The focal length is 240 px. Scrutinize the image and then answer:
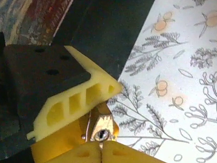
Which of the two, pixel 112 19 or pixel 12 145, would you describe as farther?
pixel 112 19

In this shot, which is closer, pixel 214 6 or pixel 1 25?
pixel 214 6

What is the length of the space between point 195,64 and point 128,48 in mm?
67

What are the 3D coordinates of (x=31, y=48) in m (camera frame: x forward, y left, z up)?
(0.132, 0.044, 0.019)

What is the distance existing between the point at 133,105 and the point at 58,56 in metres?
0.106

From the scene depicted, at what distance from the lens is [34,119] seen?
0.320ft

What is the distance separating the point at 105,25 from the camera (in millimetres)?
198

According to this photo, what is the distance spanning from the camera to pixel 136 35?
233 millimetres

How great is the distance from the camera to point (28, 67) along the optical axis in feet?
0.364

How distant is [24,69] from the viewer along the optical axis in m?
0.108

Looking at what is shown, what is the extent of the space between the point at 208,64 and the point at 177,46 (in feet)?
0.105

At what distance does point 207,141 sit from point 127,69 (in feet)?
0.316

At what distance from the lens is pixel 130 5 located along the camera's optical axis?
21.3 cm

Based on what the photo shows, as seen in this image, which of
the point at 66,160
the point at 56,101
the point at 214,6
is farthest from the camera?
the point at 214,6

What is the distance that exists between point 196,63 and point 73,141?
11.3cm

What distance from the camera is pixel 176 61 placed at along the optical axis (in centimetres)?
20.0

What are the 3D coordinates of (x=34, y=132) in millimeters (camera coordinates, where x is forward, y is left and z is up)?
(101, 31, -21)

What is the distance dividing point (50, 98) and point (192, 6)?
0.164m

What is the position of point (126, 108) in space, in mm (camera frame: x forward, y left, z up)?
(217, -16, -24)

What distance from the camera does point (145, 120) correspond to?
20.1 cm

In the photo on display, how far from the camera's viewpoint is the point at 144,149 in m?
0.193

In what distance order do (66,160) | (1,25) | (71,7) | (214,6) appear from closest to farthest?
(66,160) < (71,7) < (214,6) < (1,25)
